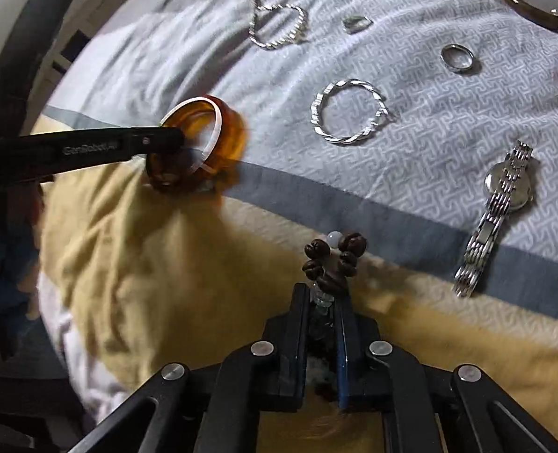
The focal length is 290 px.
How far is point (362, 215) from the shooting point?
126 millimetres

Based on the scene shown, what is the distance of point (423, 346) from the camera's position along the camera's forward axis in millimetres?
99

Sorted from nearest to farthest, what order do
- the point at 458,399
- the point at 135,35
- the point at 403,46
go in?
the point at 458,399, the point at 403,46, the point at 135,35

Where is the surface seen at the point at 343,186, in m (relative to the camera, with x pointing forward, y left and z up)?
(0.133, -0.030, 0.019)

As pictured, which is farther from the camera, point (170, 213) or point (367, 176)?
point (170, 213)

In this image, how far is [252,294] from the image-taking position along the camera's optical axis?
13.9 centimetres

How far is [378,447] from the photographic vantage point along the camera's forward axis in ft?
0.30

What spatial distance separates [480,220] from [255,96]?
0.496 ft

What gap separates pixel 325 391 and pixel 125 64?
408 mm

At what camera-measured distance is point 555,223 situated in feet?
0.27

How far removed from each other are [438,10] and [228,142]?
0.17 m

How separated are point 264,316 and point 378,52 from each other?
0.16 m

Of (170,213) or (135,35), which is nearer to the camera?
(170,213)

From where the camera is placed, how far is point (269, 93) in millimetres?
171

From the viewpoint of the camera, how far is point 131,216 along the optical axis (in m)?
0.19

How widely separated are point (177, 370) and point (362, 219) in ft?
0.32

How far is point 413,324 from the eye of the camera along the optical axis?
10.4 cm

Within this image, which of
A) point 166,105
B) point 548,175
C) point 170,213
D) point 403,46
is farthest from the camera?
point 166,105

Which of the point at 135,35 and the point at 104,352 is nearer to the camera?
the point at 104,352

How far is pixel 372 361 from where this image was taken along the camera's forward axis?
0.232 feet

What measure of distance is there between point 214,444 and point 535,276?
4.97 inches

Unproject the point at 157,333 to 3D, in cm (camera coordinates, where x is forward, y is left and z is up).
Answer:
(15.6, 7.5, -6.4)

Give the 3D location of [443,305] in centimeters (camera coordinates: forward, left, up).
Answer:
(10.0, -6.6, -3.3)
